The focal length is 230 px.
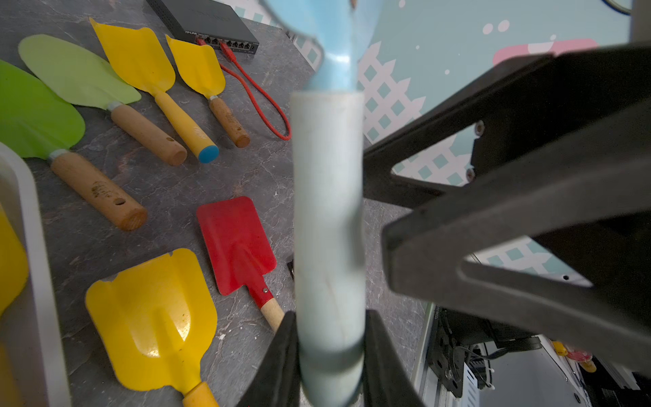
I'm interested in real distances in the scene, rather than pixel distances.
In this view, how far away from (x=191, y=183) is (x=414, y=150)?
257 mm

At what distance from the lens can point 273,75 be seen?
0.496 m

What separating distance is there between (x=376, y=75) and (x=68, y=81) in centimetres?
61.3

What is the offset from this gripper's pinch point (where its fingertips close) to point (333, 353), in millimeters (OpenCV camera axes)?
(1, -7, -27)

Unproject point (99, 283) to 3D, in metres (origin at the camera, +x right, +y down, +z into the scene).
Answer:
(-0.162, 0.057, 0.160)

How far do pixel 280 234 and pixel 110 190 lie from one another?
0.170m

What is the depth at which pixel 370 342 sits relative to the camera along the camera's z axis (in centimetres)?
7.9

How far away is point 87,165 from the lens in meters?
0.191

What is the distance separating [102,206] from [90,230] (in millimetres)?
28

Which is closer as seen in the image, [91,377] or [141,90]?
[91,377]

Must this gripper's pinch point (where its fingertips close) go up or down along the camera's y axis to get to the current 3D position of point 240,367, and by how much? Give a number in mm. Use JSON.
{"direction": "down", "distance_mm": 92}

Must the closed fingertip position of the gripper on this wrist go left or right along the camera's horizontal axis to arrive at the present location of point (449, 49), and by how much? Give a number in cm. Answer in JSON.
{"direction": "right", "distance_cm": 28.8}

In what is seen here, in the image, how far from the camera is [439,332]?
1.245ft

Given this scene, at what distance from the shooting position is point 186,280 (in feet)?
0.646

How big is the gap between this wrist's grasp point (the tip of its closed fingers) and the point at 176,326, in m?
0.160

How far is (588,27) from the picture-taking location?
1.400 feet

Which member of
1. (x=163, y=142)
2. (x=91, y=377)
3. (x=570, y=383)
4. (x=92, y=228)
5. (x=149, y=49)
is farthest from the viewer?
(x=570, y=383)

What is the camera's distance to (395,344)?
32.3 centimetres

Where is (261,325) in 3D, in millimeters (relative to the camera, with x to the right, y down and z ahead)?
(-68, 122, 231)

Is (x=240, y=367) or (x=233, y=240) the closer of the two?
(x=240, y=367)

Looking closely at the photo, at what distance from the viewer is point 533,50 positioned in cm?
47.3

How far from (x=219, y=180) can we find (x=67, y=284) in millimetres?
153

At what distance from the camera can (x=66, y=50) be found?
0.246 metres

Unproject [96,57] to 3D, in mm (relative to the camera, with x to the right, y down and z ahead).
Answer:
(-272, -153, 265)

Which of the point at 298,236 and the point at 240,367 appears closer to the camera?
the point at 298,236

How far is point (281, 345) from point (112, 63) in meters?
0.355

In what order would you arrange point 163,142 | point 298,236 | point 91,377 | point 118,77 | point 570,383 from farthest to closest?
point 570,383
point 118,77
point 163,142
point 91,377
point 298,236
